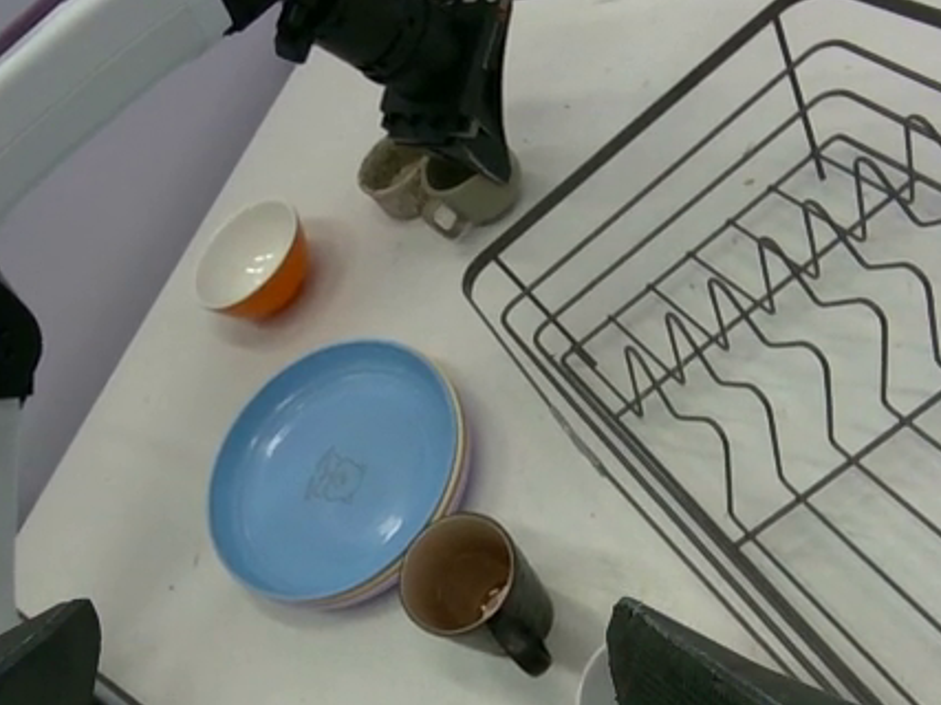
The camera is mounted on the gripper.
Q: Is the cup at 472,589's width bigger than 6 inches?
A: no
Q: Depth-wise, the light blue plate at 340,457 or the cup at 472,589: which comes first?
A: cup
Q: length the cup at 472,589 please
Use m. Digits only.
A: 0.085
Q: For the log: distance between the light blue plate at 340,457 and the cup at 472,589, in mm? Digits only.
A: 164
